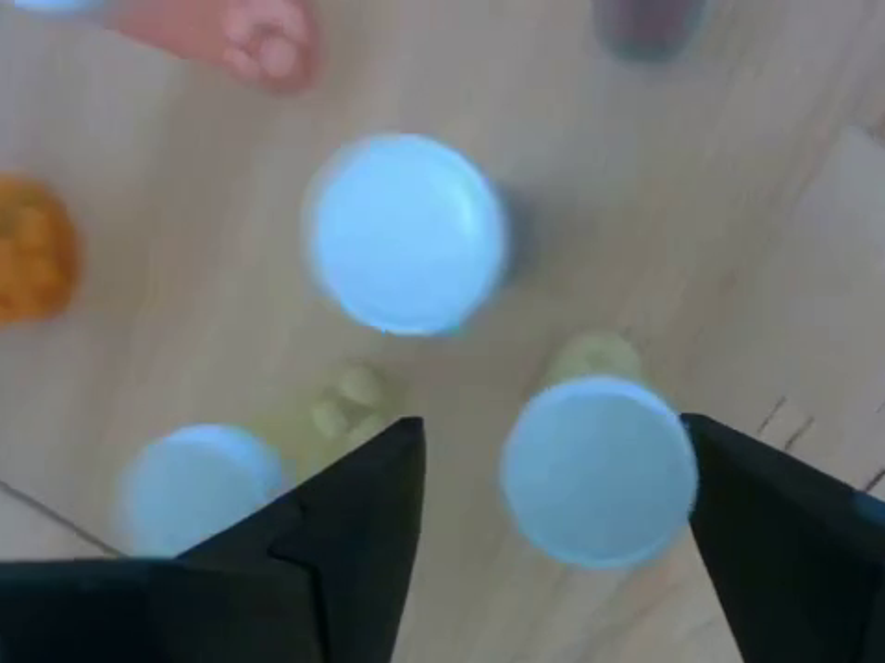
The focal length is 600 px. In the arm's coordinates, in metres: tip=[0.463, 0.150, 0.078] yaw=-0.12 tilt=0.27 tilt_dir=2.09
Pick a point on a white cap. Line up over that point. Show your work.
White cap: pixel (404, 212)
Going straight down, the gripper lands at: (550, 443)
Gap right in the image ≈ -0.017 m
Gap up in the image ≈ 0.040 m
Image right, in the arm's axes = (cos(yaw), sin(yaw)) = (cos(-0.12), sin(-0.12)) = (0.993, -0.120)
Image up, in the arm's axes = (-sin(yaw), cos(yaw)) = (0.120, 0.993)
Move = gap right * image right + gap up * image up = -0.017 * (0.993, -0.120) + 0.040 * (0.120, 0.993) = (-0.012, 0.042) m
Goal = tip + move = (0.463, 0.150) + (-0.012, 0.042) = (0.451, 0.192) m
Distance to move = sqrt((-0.012)^2 + 0.042^2) = 0.044 m
Lined up before moving (within 0.02 m)? 0.044 >= 0.02, so no
